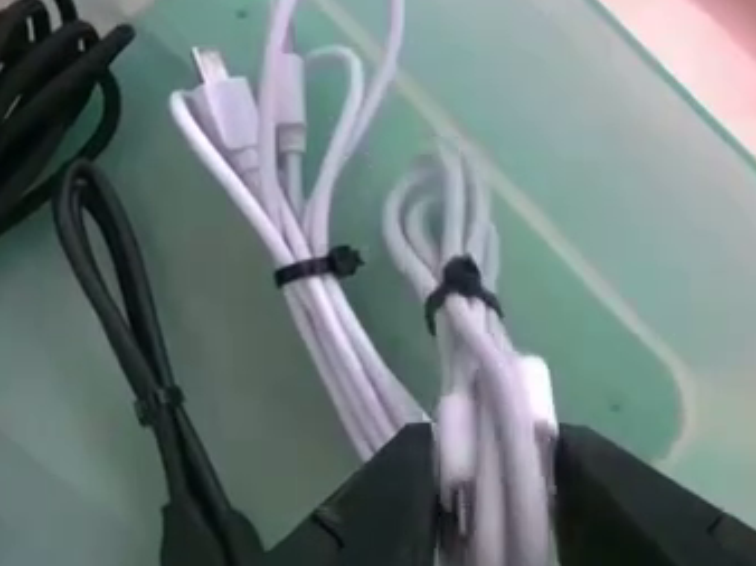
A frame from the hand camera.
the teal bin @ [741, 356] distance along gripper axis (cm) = 7.5
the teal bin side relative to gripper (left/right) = right
